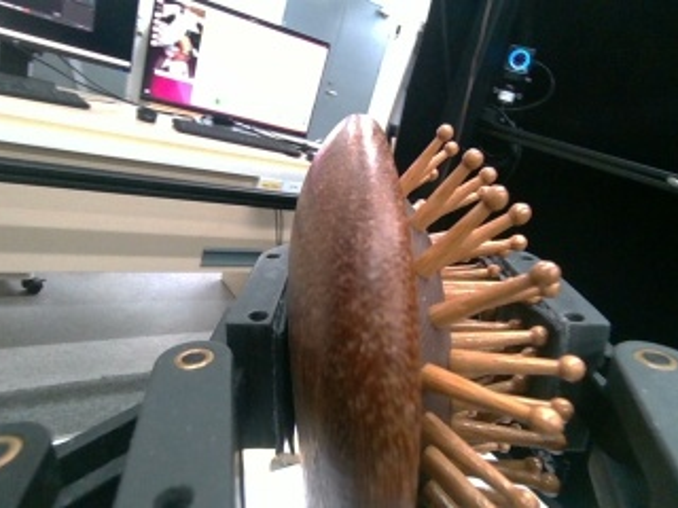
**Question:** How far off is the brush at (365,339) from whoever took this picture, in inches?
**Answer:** The camera is 2.6 inches from the brush at (365,339).

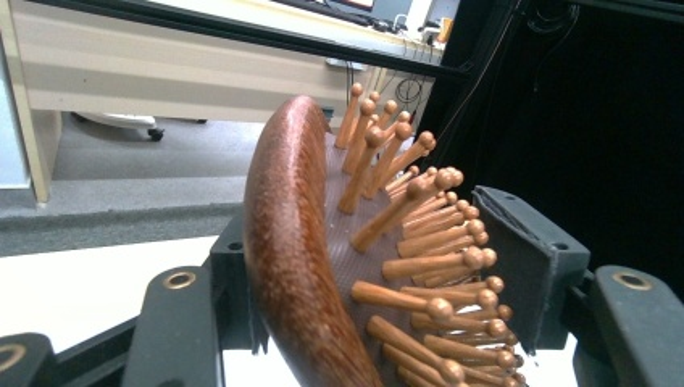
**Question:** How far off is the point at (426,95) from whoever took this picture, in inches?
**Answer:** The camera is 63.1 inches from the point at (426,95).

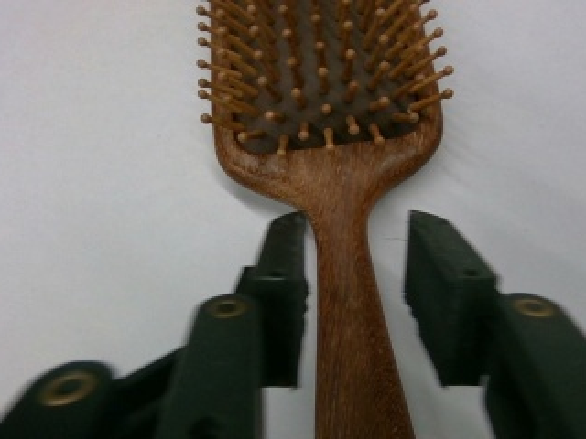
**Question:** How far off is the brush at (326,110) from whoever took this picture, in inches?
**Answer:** The camera is 5.4 inches from the brush at (326,110).

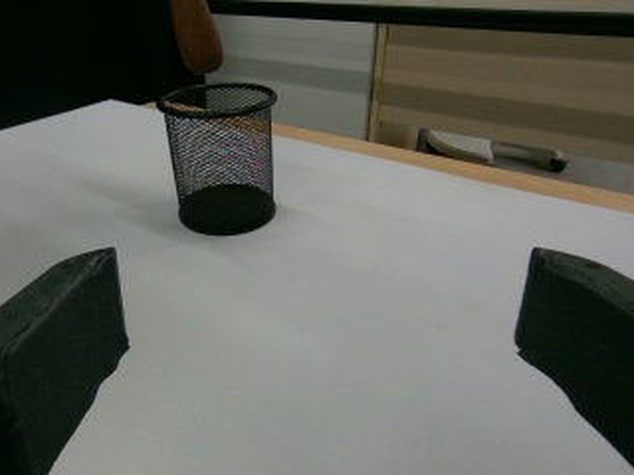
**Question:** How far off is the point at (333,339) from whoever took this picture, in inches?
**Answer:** The camera is 9.7 inches from the point at (333,339).

